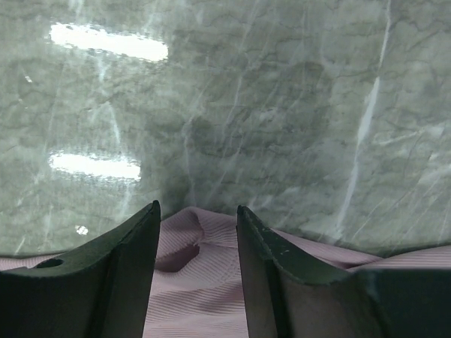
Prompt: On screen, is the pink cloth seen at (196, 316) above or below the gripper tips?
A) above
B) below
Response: B

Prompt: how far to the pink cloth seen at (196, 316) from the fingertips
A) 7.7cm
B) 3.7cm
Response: A

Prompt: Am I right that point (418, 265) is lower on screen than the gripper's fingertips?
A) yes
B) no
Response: A

